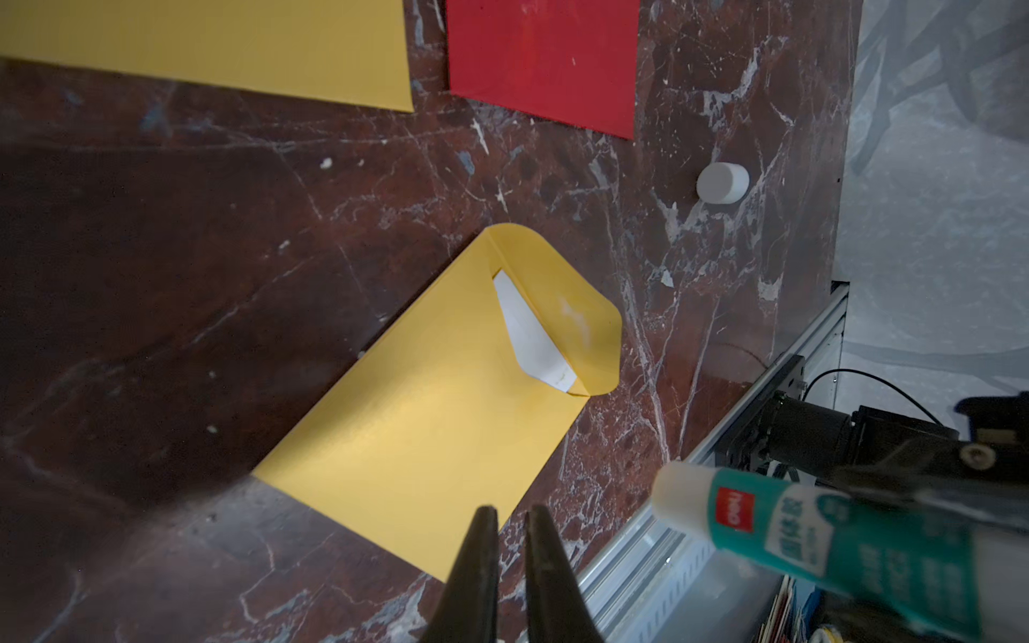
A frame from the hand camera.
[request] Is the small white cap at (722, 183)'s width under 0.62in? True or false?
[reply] False
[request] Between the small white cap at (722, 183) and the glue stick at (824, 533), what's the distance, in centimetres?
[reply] 20.0cm
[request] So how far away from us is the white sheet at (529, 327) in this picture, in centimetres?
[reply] 16.6cm
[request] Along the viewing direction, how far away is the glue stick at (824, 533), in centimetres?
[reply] 8.8cm
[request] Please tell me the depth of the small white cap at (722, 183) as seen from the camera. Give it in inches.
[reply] 9.0in
